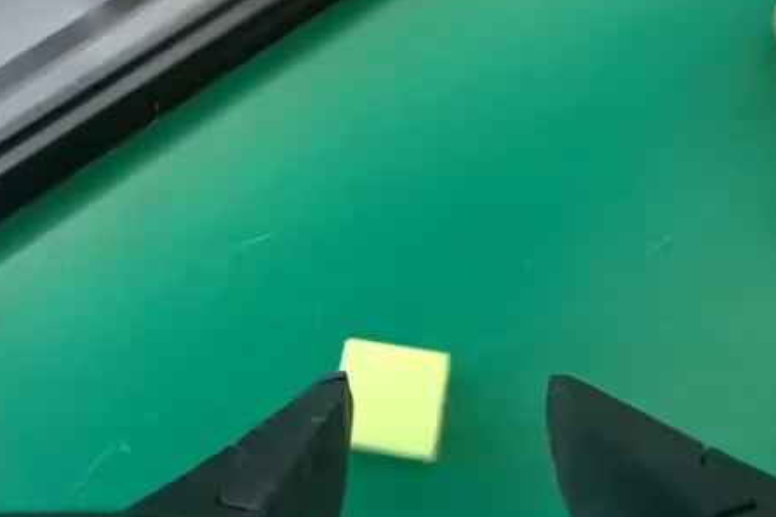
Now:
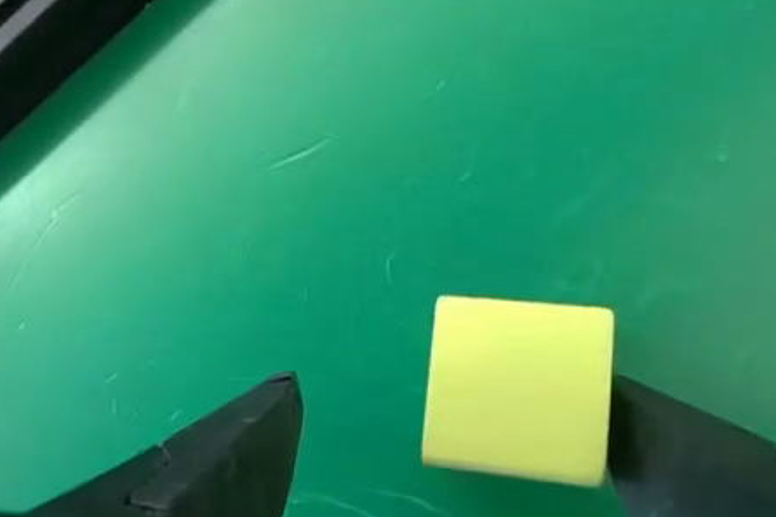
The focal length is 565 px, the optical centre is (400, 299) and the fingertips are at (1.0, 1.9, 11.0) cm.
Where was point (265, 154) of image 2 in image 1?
[231, 236]
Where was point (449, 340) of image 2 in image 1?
[350, 365]
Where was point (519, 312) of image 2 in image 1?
[395, 351]
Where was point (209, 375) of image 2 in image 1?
[180, 390]
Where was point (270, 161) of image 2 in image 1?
[235, 241]
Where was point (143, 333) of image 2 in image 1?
[130, 357]
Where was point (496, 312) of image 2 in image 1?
[382, 350]
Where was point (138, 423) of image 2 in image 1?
[122, 422]
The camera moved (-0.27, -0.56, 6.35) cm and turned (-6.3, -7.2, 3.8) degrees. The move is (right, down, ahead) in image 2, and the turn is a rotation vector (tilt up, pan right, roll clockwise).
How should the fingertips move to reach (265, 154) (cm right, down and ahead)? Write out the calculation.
In image 1: (231, 236)
Lens distortion: small
Without the rotation = (231, 236) rotated by (6.3, 7.2, -3.8) degrees = (298, 184)
Shift in x = 298 - 265 = 33 px
Pixels from centre = 298 - 400 = -102 px
Depth = (focal length * move right - pixels from centre * move ahead) / shift = (565 * (-0.27) - (-102) * 6.35) / 33 = (-152.55 - (-647.7)) / 33 = 495.15 / 33 = 15.0 cm
Right of the camera = (x - centre x) * depth / focal length = (265 - 400) * 15.0 / 565 = -3.6 cm
Down from the camera = (y - centre y) * depth / focal length = (154 - 299) * 15.0 / 565 = -3.8 cm
Offset = (right, down, depth) - fingertips = (-3.6, -3.8, 15.0) - (1.0, 1.9, 11.0) = (-4.6, -5.7, 4.0) cm
Is that point where the fingertips would close? no
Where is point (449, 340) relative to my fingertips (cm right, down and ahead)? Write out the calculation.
In image 1: (350, 365)
Lens distortion: small
Without the rotation = (350, 365) rotated by (6.3, 7.2, -3.8) degrees = (424, 303)
Shift in y = 303 - 340 = -37 px
Pixels from centre = 303 - 299 = 4 px
Depth = (focal length * move down - pixels from centre * move ahead) / shift = (565 * (-0.56) - 4 * 6.35) / (-37) = (-316.4 - 25.4) / (-37) = -341.8 / (-37) = 9.2 cm
Right of the camera = (x - centre x) * depth / focal length = (449 - 400) * 9.2 / 565 = 0.8 cm
Down from the camera = (y - centre y) * depth / focal length = (340 - 299) * 9.2 / 565 = 0.7 cm
Offset = (right, down, depth) - fingertips = (0.8, 0.7, 9.2) - (1.0, 1.9, 11.0) = (-0.2, -1.2, -1.8) cm
Is that point where the fingertips would close? maybe
